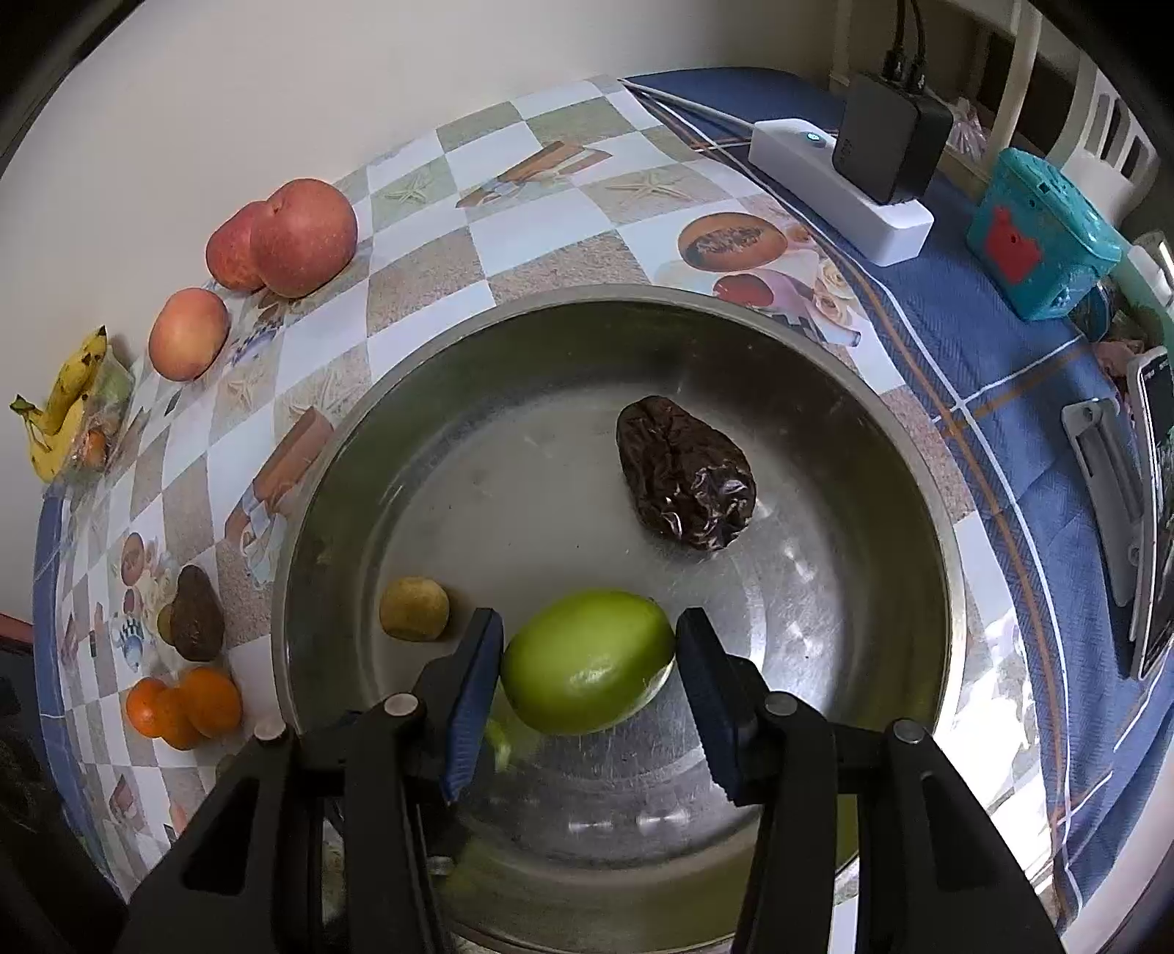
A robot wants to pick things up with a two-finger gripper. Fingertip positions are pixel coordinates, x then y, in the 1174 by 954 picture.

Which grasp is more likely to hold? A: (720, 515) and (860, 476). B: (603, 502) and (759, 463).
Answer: B

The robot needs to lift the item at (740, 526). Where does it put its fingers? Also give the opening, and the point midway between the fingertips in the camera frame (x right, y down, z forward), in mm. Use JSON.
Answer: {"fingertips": [[602, 511], [754, 446]], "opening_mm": 57, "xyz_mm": [32, -9, 149]}

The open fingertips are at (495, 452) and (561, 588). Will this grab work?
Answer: No

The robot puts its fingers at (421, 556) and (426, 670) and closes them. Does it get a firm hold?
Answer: Yes

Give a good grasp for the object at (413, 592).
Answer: [[420, 672], [433, 553]]

